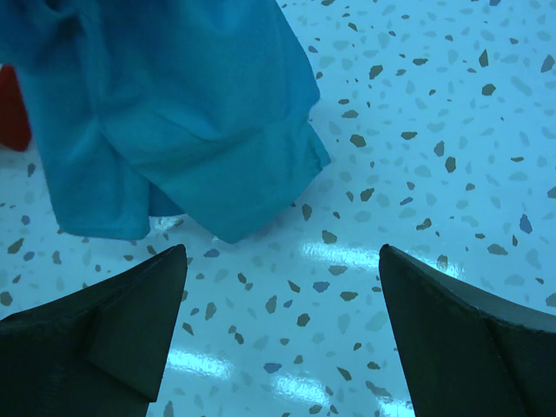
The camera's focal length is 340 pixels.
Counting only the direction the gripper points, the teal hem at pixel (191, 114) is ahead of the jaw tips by 14.3 cm.
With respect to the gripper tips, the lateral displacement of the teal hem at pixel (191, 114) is 7.0 cm to the left.
